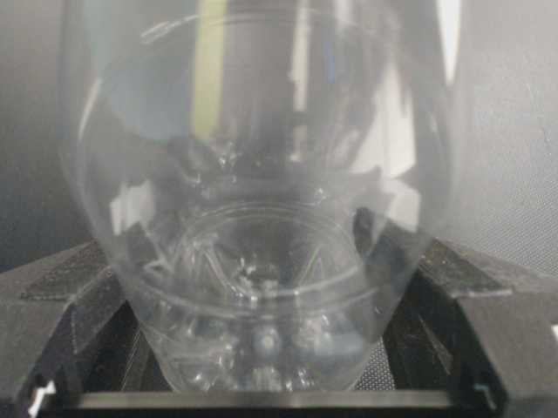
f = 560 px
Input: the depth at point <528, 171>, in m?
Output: ~0.23 m
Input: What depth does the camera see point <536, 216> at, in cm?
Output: ~22 cm
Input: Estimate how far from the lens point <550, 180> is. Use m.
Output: ~0.22 m
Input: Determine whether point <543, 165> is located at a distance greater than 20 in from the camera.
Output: no
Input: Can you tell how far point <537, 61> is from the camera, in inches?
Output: ~10 in
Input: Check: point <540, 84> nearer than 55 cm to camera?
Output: yes
